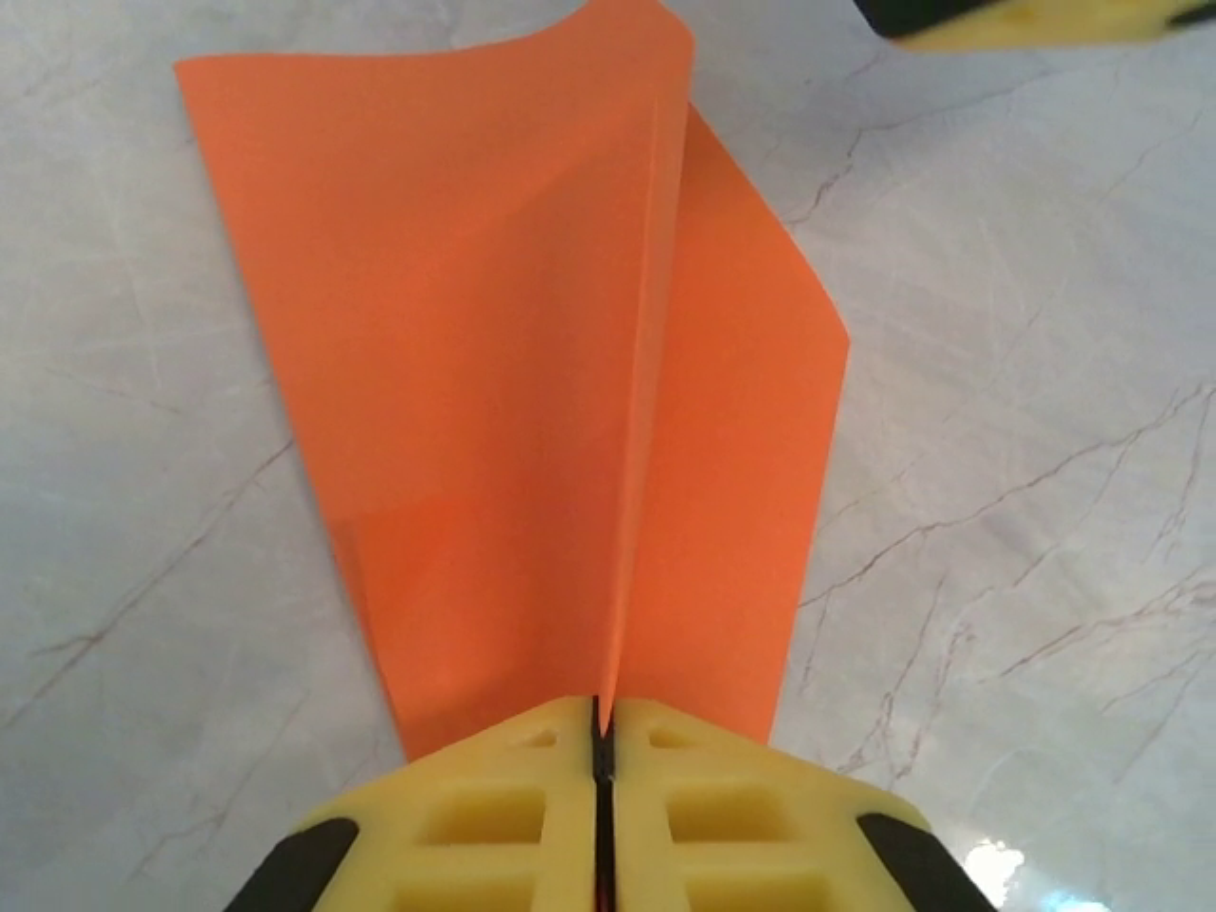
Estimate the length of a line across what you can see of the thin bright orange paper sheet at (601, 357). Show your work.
Actual size ≈ 9.5 cm
Edge pixels: (303, 457), (820, 285)
Size in the image = √((820 − 303)² + (457 − 285)²) = 545 px
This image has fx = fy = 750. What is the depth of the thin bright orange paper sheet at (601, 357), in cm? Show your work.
Depth = focal length × actual size / size in the image = 750 × 9.5 / 545 = 13.1 cm
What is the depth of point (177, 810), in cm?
8.9
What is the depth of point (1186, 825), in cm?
10.4
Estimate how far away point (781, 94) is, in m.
0.17
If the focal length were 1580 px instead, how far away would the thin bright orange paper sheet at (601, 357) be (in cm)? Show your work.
Depth = focal length × actual size / size in the image = 1580 × 9.5 / 545 = 27.5 cm
